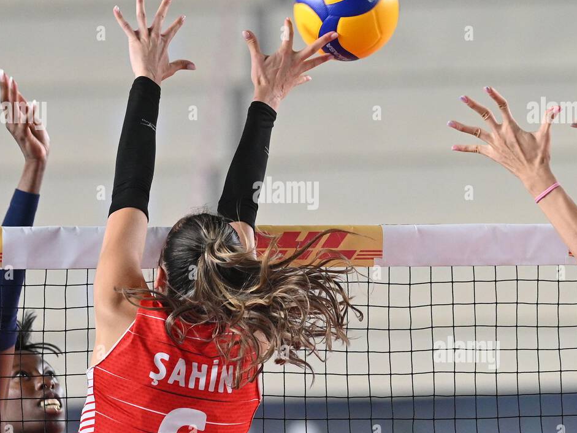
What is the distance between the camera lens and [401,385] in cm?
714

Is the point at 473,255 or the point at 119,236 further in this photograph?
the point at 473,255

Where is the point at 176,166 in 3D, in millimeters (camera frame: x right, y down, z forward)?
(-1161, -520, 7226)

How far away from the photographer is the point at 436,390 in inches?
279

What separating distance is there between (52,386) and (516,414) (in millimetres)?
4946

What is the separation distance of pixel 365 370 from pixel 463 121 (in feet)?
9.30

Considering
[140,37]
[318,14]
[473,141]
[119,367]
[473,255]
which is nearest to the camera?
[119,367]

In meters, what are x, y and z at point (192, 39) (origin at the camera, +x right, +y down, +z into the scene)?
(-1.00, -1.85, 7.28)

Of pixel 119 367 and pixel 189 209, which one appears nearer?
pixel 119 367

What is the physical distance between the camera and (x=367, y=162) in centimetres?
723

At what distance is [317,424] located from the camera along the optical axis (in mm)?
6735

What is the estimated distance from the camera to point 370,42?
3374 mm

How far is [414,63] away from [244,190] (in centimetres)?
546

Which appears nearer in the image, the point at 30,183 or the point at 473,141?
the point at 30,183

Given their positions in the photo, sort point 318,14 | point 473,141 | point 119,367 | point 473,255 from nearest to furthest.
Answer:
1. point 119,367
2. point 473,255
3. point 318,14
4. point 473,141

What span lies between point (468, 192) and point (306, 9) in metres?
4.20

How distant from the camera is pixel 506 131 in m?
1.96

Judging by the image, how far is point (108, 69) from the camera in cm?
734

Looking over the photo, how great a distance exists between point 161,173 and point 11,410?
421cm

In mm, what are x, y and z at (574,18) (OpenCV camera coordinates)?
(2970, -2062, 7251)

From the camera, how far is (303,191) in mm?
7147

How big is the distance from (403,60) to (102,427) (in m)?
6.17

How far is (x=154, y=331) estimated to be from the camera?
5.89 ft
